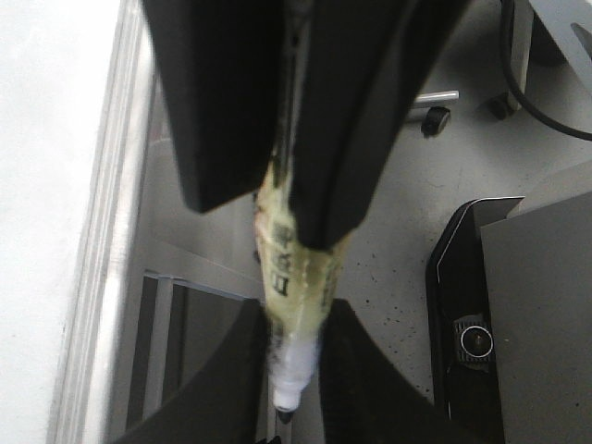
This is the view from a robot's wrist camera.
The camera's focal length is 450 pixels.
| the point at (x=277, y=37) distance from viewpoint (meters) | 0.073 |
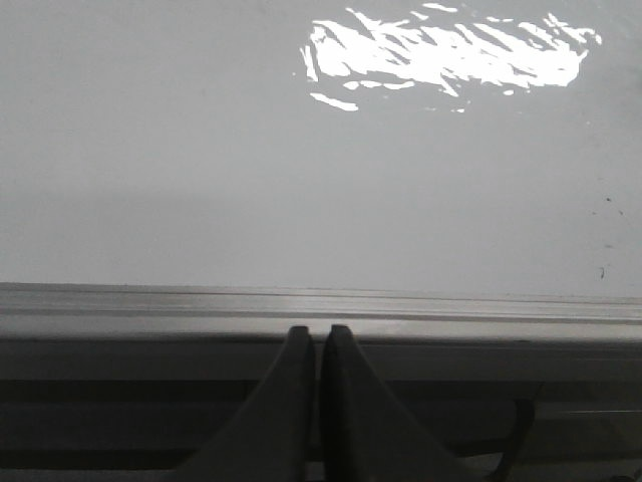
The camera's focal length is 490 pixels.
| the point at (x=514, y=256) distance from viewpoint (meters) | 0.198 |
